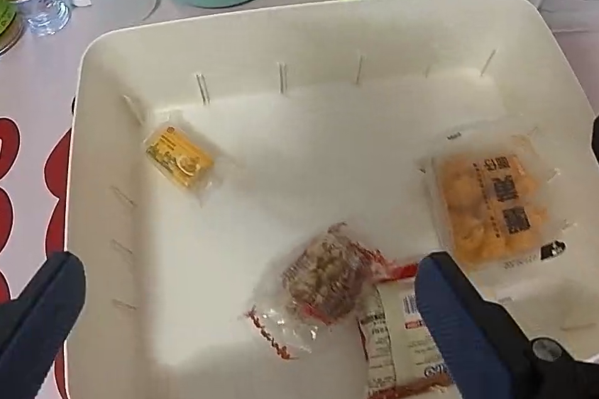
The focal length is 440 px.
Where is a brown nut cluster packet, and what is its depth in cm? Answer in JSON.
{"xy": [322, 274], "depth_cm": 24.0}
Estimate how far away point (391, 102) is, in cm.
32.0
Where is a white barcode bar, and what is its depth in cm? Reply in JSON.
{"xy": [396, 341], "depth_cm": 22.5}
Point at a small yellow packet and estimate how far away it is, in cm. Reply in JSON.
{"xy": [179, 157], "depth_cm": 29.2}
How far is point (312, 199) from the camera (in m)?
0.291
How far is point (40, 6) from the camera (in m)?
0.367
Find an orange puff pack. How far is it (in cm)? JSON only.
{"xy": [493, 203], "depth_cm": 23.3}
